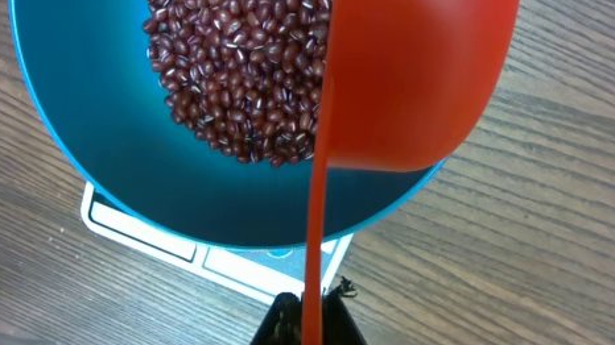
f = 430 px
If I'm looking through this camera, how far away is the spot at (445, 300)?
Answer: 26cm from the camera.
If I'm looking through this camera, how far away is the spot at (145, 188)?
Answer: 17cm from the camera.
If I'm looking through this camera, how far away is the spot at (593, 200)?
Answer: 24cm from the camera.
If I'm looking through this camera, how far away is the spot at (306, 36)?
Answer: 18cm from the camera.
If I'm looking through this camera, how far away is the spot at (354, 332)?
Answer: 8cm from the camera.
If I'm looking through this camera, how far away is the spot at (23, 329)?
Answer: 29cm from the camera.
